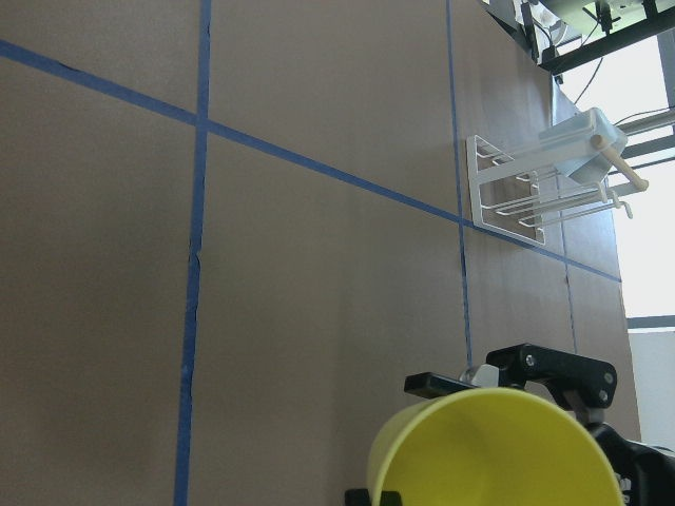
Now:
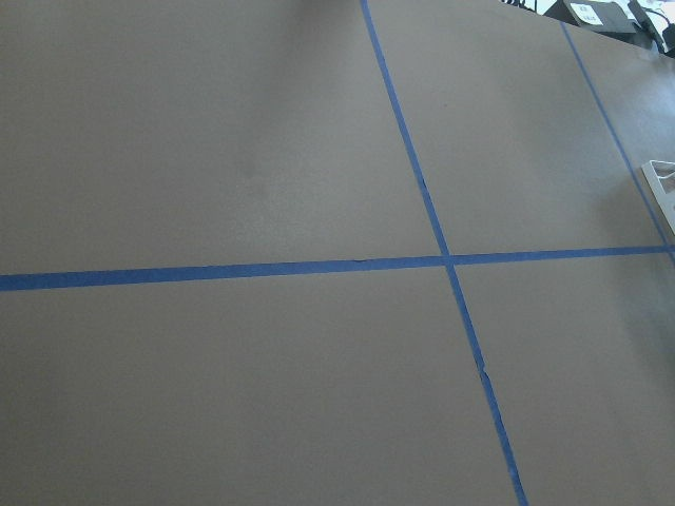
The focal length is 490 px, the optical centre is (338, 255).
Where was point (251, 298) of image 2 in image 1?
out of view
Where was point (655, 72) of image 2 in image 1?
[518, 70]
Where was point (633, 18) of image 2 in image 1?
[520, 19]
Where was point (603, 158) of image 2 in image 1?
[432, 113]
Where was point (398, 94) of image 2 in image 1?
out of view
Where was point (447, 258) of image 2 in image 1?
[202, 121]
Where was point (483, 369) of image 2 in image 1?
[197, 252]
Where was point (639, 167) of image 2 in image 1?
[464, 138]
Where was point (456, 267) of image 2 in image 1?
[209, 133]
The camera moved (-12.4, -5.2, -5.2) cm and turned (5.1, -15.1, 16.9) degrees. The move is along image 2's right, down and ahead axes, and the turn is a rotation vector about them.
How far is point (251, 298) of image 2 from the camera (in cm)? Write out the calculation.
Same point in image 1: out of view, so can't triangulate
Estimated depth ≈ 35.0 cm
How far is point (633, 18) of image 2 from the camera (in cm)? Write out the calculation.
Same point in image 1: (520, 19)
Lens distortion: small
With the camera's turn undone = (520, 19) rotated by (-5.1, 15.1, -16.9) degrees = (590, -19)
Shift in x = 590 - 633 = -43 px
Pixels from centre = 590 - 338 = 252 px
Depth = (focal length · move right - pixels from centre · move ahead) / shift = (490 · (-12.4) - 252 · (-5.2)) / (-43) = (-6076 - (-1310.4)) / (-43) = -4765.6 / (-43) = 110.8 cm
